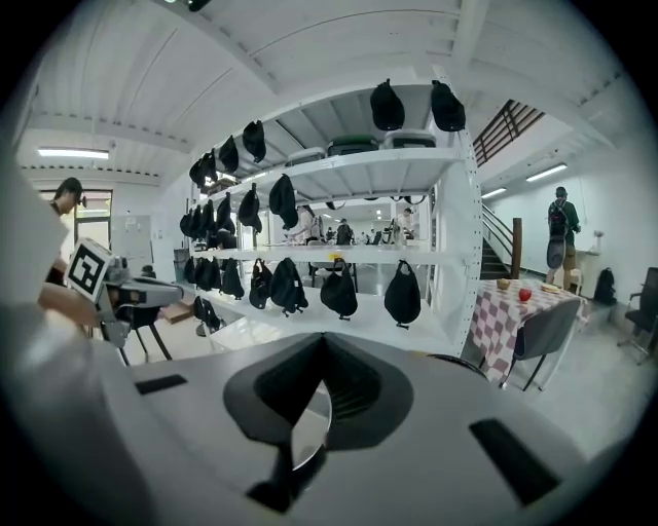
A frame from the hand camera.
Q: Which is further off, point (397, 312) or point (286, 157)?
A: point (286, 157)
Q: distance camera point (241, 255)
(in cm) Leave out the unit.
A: 87.2
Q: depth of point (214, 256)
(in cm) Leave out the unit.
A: 98.6
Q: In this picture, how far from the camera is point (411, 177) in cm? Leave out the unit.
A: 74.3
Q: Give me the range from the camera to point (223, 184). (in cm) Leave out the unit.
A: 115.1
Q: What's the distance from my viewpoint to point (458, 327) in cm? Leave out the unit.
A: 53.0
